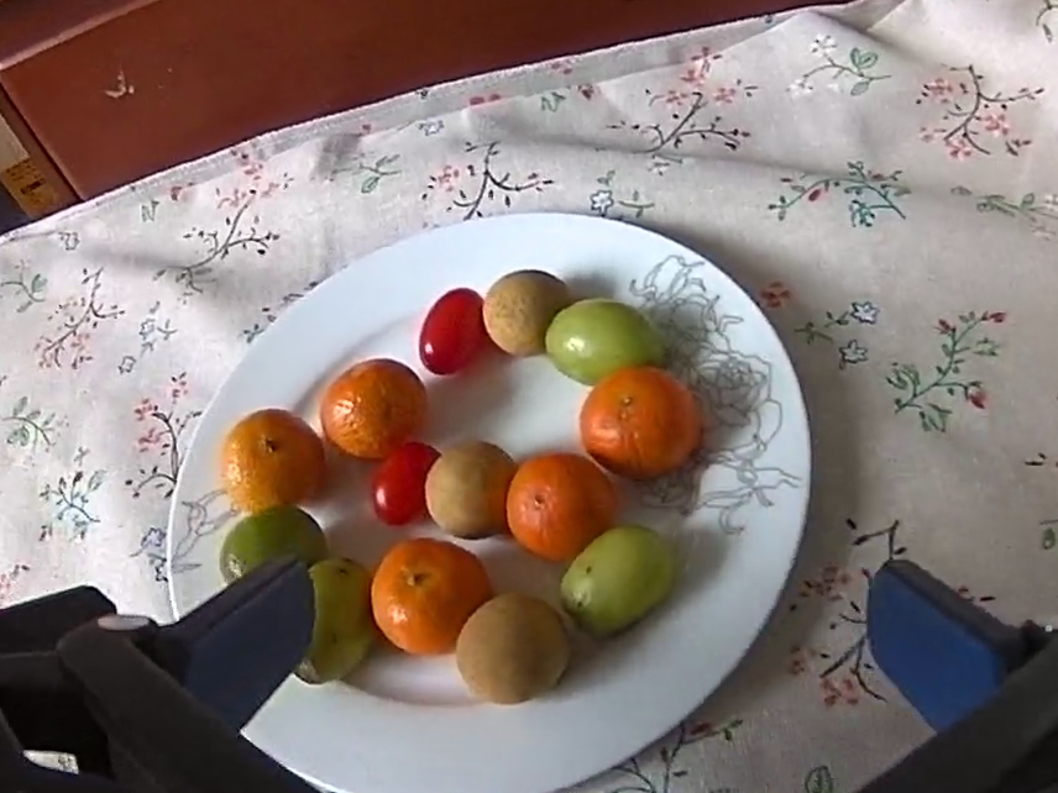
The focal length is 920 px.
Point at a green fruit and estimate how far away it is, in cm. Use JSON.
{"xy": [618, 578], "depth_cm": 23.0}
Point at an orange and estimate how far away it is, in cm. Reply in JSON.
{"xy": [427, 589], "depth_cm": 23.5}
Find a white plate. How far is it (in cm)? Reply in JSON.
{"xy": [399, 734], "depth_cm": 22.9}
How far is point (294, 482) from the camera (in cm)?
27.3
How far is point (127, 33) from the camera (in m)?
0.346
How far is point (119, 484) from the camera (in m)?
0.315
